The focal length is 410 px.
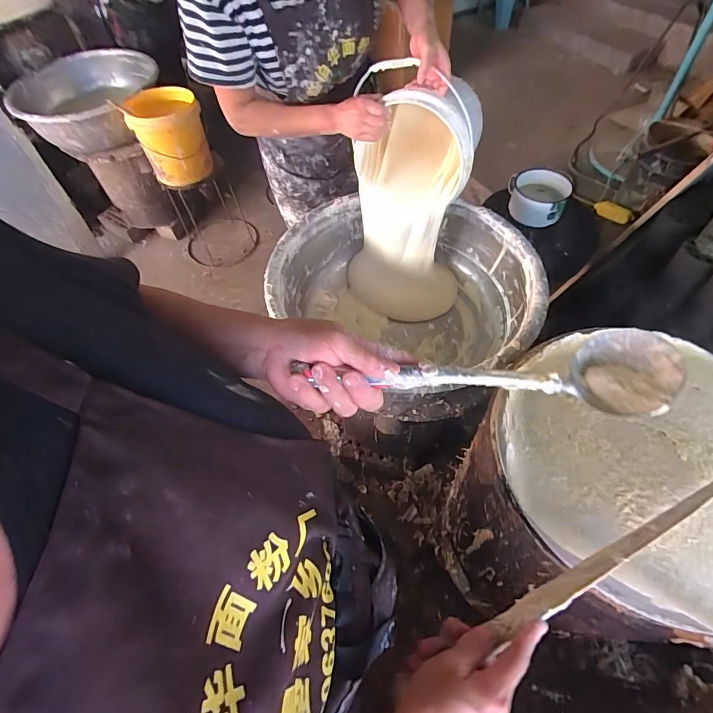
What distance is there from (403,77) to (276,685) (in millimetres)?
951

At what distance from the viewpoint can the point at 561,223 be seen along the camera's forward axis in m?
1.10

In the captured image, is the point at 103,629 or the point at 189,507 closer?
the point at 103,629

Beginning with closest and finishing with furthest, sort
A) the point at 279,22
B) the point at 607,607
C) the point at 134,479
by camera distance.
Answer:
the point at 134,479 → the point at 607,607 → the point at 279,22

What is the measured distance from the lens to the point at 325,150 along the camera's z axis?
3.553 feet

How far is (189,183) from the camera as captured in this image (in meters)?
1.60

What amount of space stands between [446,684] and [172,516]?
0.25 metres

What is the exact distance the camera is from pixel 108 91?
1729 millimetres

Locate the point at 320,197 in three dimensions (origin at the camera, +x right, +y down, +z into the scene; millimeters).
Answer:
(-106, -463, 1189)

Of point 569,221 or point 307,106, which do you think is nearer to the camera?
point 307,106

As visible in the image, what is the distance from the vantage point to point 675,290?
0.99m

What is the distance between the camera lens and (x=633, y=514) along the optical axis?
0.46 m

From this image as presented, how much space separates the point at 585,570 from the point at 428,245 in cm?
75.9

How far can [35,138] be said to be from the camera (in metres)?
1.64

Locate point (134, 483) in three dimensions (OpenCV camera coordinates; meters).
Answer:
(-0.116, 0.066, 0.213)

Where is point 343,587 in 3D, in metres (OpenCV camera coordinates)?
(-0.011, 0.207, 0.364)

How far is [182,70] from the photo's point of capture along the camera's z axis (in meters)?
1.86

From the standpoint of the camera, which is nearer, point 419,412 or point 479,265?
point 419,412

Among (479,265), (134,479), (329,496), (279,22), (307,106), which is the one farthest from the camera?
(479,265)

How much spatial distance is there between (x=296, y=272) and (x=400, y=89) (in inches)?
17.10

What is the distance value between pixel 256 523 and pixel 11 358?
0.537 feet

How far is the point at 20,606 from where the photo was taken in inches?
6.42

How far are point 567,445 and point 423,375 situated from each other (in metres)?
0.28
